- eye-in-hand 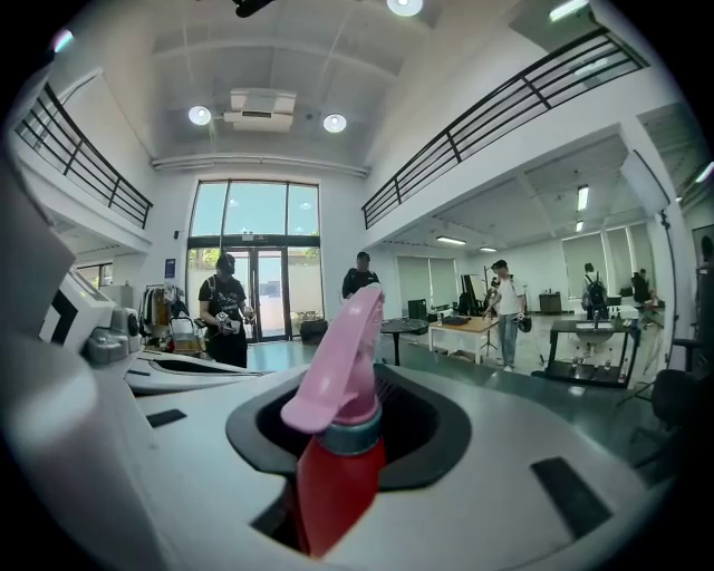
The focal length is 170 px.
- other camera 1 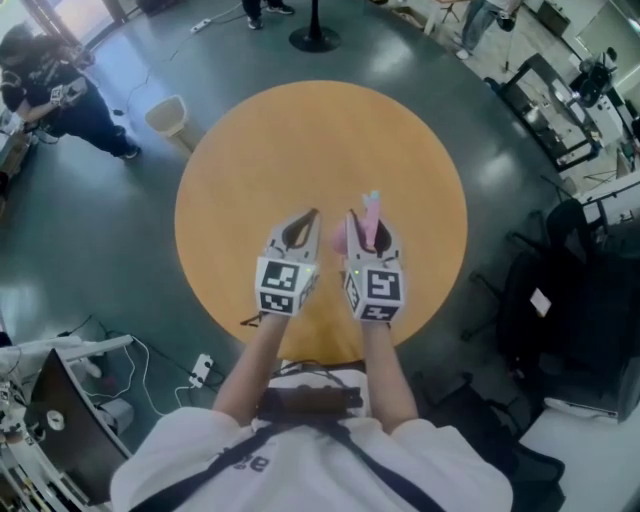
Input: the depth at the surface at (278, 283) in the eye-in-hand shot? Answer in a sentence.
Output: I'd say 355 centimeters.
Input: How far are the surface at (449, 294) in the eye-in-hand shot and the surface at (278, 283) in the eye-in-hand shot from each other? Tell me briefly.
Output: Approximately 533 centimeters.
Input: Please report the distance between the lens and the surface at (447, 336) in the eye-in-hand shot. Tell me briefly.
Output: Depth: 341 centimeters.
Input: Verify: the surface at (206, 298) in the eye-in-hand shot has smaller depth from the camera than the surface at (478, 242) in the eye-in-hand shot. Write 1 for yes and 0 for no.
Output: 1
